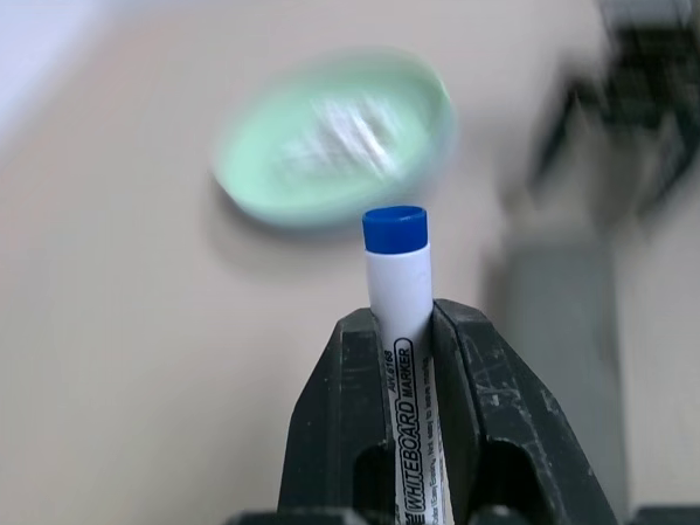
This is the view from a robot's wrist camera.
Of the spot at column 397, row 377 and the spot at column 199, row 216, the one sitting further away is the spot at column 199, row 216.
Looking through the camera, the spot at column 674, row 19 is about 234mm away.
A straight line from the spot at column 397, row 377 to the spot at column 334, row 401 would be 30mm long.
